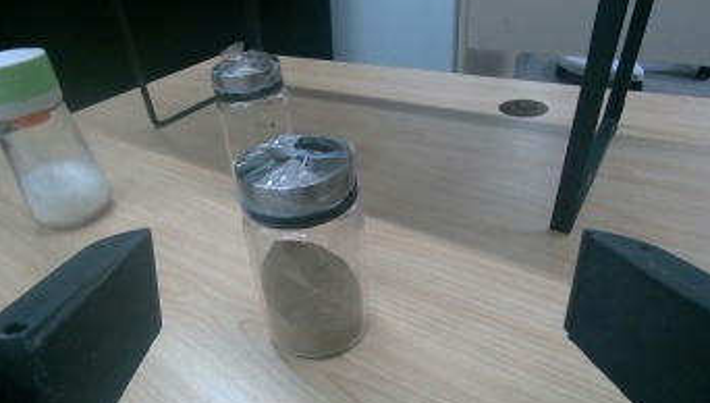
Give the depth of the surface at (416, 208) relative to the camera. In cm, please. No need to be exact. about 39 centimetres
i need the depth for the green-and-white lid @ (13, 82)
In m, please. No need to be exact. about 0.34 metres
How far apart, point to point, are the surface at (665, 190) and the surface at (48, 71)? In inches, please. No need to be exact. about 20 inches
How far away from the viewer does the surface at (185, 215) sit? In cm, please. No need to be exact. about 41 centimetres
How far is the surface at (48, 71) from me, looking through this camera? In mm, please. about 358 millimetres
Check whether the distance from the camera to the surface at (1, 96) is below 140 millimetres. no
